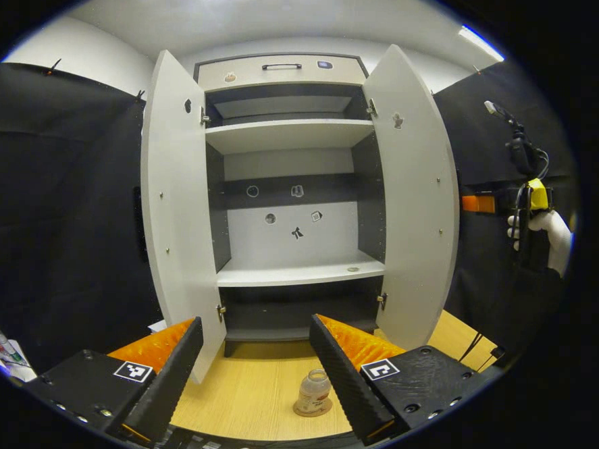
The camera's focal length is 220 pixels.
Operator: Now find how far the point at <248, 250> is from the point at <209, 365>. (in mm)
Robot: Roughly 475 mm
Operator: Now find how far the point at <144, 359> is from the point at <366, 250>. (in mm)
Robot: Roughly 727 mm
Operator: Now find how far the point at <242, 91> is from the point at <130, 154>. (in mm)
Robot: Roughly 770 mm
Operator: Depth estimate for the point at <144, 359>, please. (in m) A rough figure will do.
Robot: Roughly 0.07 m
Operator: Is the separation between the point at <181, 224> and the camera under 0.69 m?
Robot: Yes
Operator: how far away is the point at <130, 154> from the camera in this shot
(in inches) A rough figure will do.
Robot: Roughly 32 in
